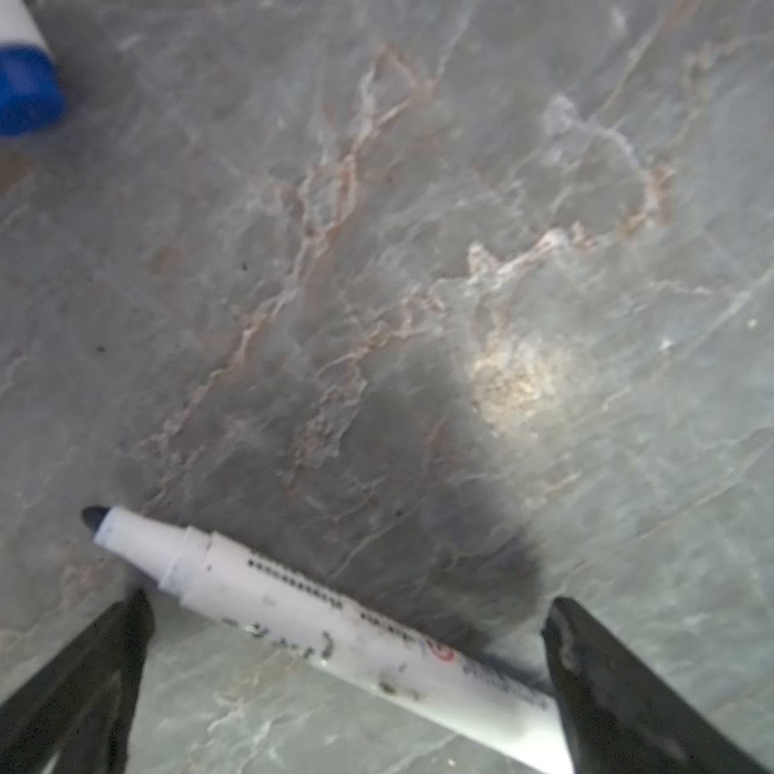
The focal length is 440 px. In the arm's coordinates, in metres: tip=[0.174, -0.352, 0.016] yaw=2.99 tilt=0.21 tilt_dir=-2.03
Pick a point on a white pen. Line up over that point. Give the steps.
White pen: at (225, 582)
Going straight down, the gripper lands at: (330, 633)
Error right in the image: about -0.021 m
Error up in the image: about 0.018 m
Image right, in the arm's axes = (cos(yaw), sin(yaw)) = (cos(2.99), sin(2.99)) = (-0.989, 0.151)
Image up, in the arm's axes = (-sin(yaw), cos(yaw)) = (-0.151, -0.989)
Move = error right * image right + error up * image up = -0.021 * (-0.989, 0.151) + 0.018 * (-0.151, -0.989) = (0.018, -0.021) m
New position = tip + move = (0.174, -0.352) + (0.018, -0.021) = (0.192, -0.373) m
Length of the move = sqrt(0.018^2 + (-0.021)^2) = 0.028 m
Lined up already (within 0.02 m)? 0.028 >= 0.02, so no
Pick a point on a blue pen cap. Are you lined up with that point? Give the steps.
Blue pen cap: at (1, 82)
Going straight down, the gripper lands at: (330, 633)
Error right in the image: about -0.045 m
Error up in the image: about 0.094 m
Image right, in the arm's axes = (cos(yaw), sin(yaw)) = (cos(2.99), sin(2.99)) = (-0.989, 0.151)
Image up, in the arm's axes = (-sin(yaw), cos(yaw)) = (-0.151, -0.989)
Move = error right * image right + error up * image up = -0.045 * (-0.989, 0.151) + 0.094 * (-0.151, -0.989) = (0.030, -0.100) m
New position = tip + move = (0.174, -0.352) + (0.030, -0.100) = (0.204, -0.452) m
Length of the move = sqrt(0.030^2 + (-0.100)^2) = 0.104 m
Lined up (within 0.02 m)? 0.104 >= 0.02, so no
